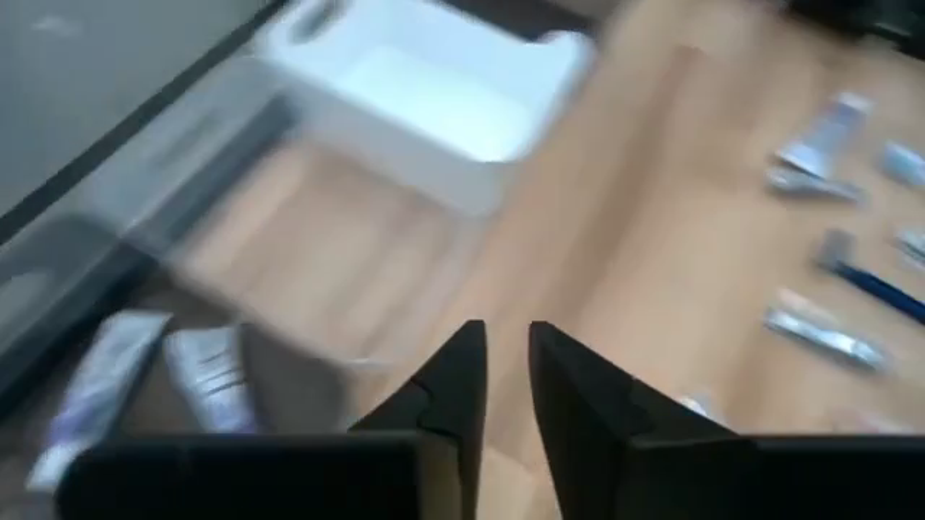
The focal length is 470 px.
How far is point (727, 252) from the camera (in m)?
0.35
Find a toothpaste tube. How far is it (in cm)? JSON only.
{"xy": [107, 373], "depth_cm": 26.8}
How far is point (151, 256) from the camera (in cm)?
31.1
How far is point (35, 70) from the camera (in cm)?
37.6
